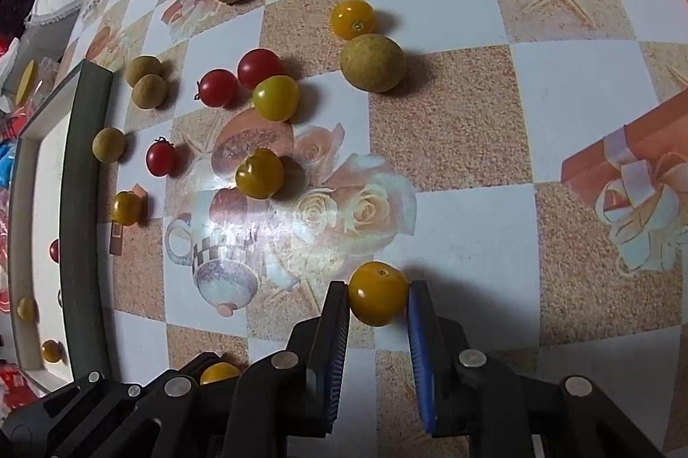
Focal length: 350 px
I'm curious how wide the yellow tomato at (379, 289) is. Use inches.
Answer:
About 0.8 inches
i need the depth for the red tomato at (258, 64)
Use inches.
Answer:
About 6.1 inches
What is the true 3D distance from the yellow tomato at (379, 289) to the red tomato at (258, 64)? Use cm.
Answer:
About 11.9 centimetres
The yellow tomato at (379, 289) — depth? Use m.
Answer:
About 0.113 metres
